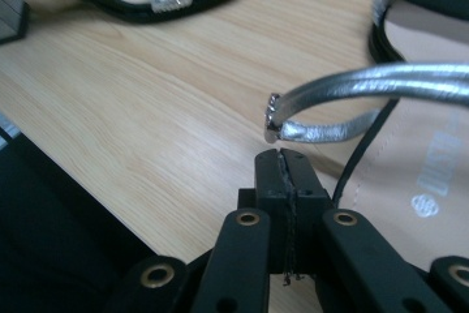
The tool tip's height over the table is 0.034 meters.
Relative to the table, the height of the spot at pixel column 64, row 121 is 0.000 meters.
